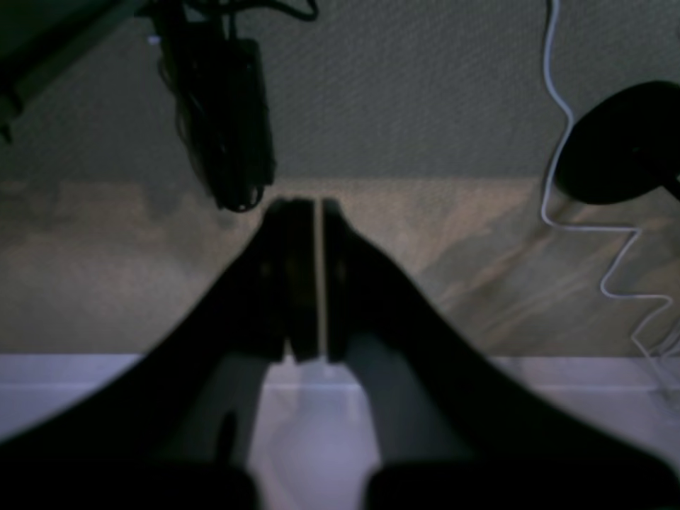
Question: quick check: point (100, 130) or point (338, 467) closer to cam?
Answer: point (100, 130)

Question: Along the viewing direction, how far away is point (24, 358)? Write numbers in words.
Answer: one hundred centimetres

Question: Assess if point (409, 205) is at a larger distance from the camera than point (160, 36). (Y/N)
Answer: Y

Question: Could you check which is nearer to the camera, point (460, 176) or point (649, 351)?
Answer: point (460, 176)

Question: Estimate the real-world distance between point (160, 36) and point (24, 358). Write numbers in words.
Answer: ninety-eight centimetres

